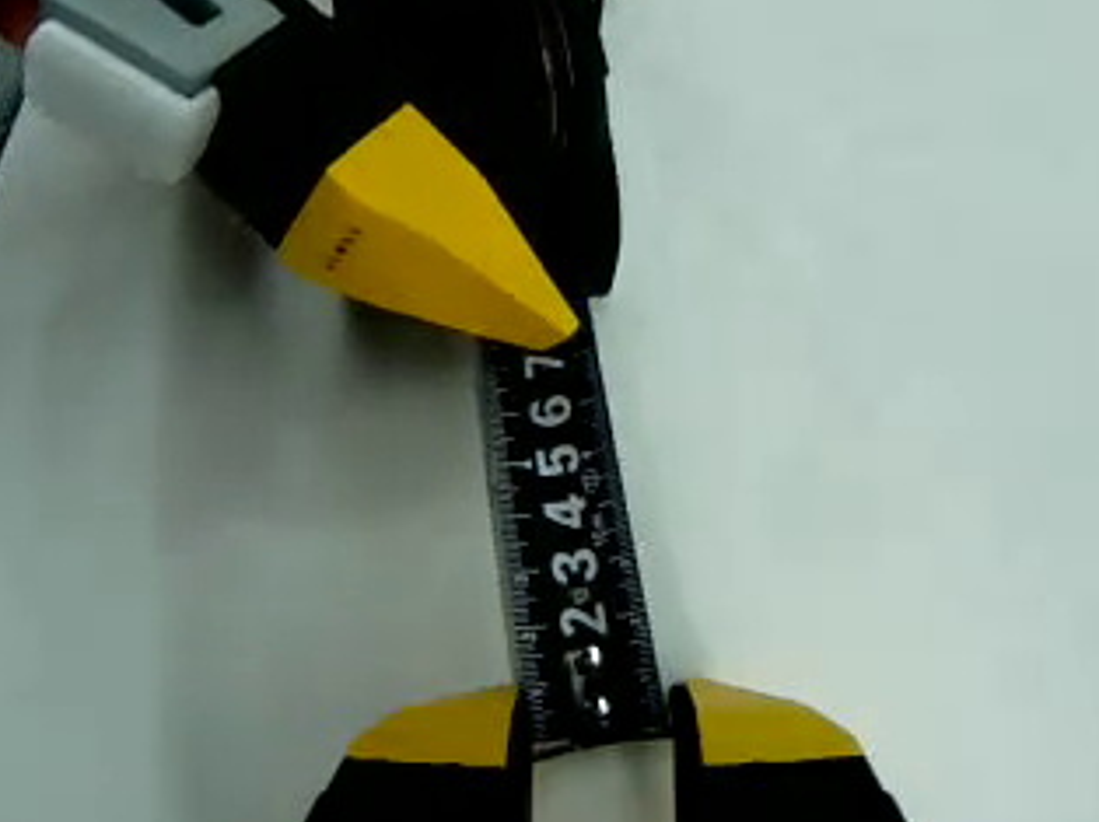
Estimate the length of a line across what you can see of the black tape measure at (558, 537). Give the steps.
True size ≈ 2.3 cm
Opposite edges: (499, 549), (629, 523)
Apparent size = √((629 − 499)² + (549 − 523)²) = 133 px
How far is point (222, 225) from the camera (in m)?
0.18
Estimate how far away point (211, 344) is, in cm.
16.2
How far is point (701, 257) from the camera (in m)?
0.16
